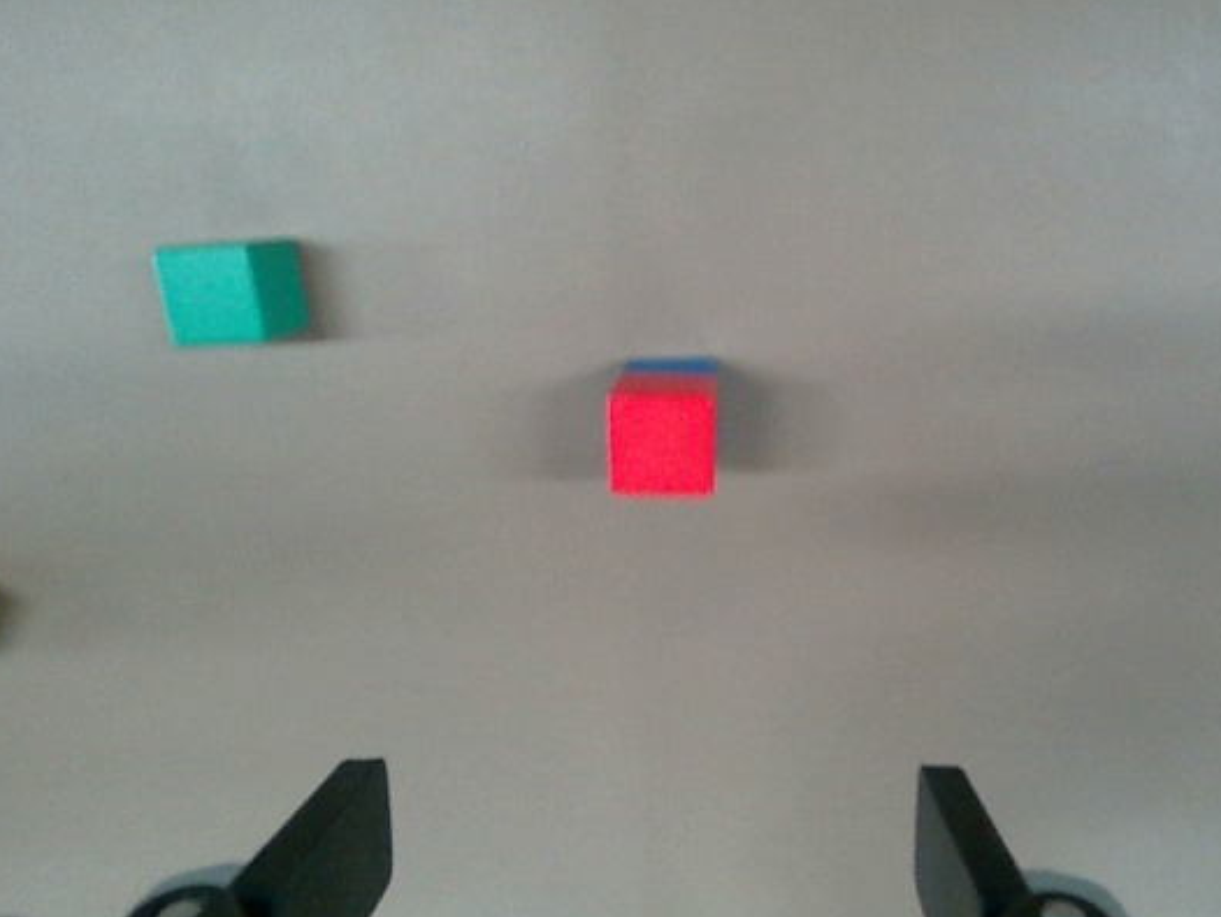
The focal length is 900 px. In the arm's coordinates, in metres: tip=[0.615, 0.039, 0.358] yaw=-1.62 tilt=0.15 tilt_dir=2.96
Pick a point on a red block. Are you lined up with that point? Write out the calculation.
Red block: pixel (662, 412)
Spot straight below the gripper: (704, 443)
Offset right in the image ~ -0.019 m
Offset up in the image ~ 0.015 m
Image right, in the arm's axes = (cos(yaw), sin(yaw)) = (cos(-1.62), sin(-1.62)) = (-0.049, -0.999)
Image up, in the arm's axes = (-sin(yaw), cos(yaw)) = (0.999, -0.049)
Move = offset right * image right + offset up * image up = -0.019 * (-0.049, -0.999) + 0.015 * (0.999, -0.049) = (0.016, 0.018) m
Target = tip + move = (0.615, 0.039) + (0.016, 0.018) = (0.631, 0.057) m
Distance to move = sqrt(0.016**2 + 0.018**2) = 0.024 m
Lined up (within 0.02 m)? 0.024 >= 0.02, so no
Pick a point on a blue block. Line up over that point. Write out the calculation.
Blue block: pixel (235, 293)
Spot straight below the gripper: (704, 443)
Offset right in the image ~ -0.235 m
Offset up in the image ~ 0.068 m
Image right, in the arm's axes = (cos(yaw), sin(yaw)) = (cos(-1.62), sin(-1.62)) = (-0.049, -0.999)
Image up, in the arm's axes = (-sin(yaw), cos(yaw)) = (0.999, -0.049)
Move = offset right * image right + offset up * image up = -0.235 * (-0.049, -0.999) + 0.068 * (0.999, -0.049) = (0.079, 0.231) m
Target = tip + move = (0.615, 0.039) + (0.079, 0.231) = (0.694, 0.270) m
Distance to move = sqrt(0.079**2 + 0.231**2) = 0.244 m
Lined up before moving (within 0.02 m)? 0.244 >= 0.02, so no
